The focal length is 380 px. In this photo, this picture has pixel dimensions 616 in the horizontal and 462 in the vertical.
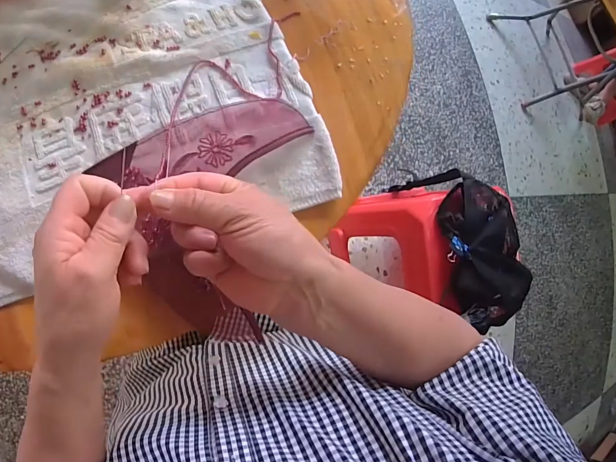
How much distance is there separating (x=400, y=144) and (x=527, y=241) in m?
0.67

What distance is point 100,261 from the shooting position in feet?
0.57

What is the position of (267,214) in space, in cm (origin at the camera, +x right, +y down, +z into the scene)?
(-2.3, -1.0, 21.8)

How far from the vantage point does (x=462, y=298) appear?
64.3 cm

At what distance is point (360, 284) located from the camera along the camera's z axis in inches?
9.89

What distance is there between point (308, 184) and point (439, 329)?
16.2 cm

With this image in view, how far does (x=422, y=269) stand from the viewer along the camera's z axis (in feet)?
2.27

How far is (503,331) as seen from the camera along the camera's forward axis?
1.36 meters

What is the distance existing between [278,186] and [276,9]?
19.3cm

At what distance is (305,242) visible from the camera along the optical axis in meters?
0.23

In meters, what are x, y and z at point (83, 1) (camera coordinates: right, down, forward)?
(-0.205, -0.239, 0.283)

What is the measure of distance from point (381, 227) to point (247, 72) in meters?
0.56

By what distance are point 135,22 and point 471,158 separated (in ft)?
4.09

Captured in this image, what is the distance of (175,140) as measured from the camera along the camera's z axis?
30.1cm

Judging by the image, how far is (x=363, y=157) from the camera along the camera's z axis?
356 millimetres

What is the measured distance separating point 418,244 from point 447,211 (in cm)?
8.2

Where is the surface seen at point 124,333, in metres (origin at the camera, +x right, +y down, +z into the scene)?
(-0.151, 0.088, 0.286)

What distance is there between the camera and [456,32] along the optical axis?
1361 millimetres
